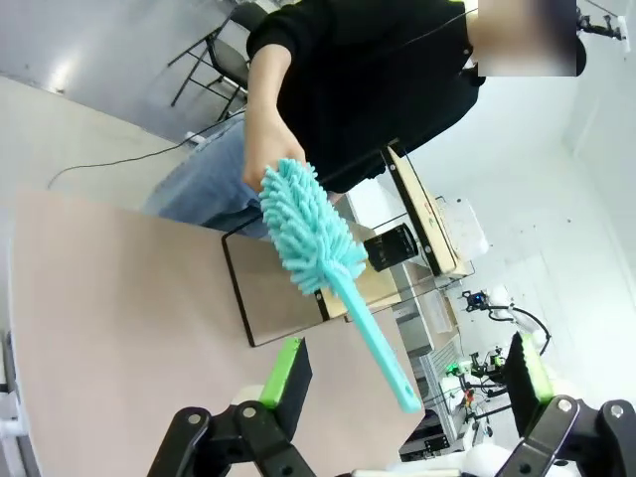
1. what depth is point (270, 151) at
A: 0.069m
B: 0.236m
C: 0.128m
D: 0.434m
D
2. Point (431, 175) and the teal chenille duster located at (307, 234): which is further from the camera?
A: the teal chenille duster located at (307, 234)
B: point (431, 175)
B
3. Tell me the distance between the camera and the desk located at (110, 299).
A: 0.854m
B: 1.837m
C: 0.397m
D: 0.185m
C
4. Could you estimate how far point (340, 361) is from the camera?
A: 0.829m
B: 0.419m
A
5. Camera-to-point (409, 443) range?
A: 2.025m
B: 0.537m
C: 1.043m
A
6. Order point (550, 287) and point (83, 271) by distance to the camera: which is closest?
A: point (83, 271)
B: point (550, 287)
A
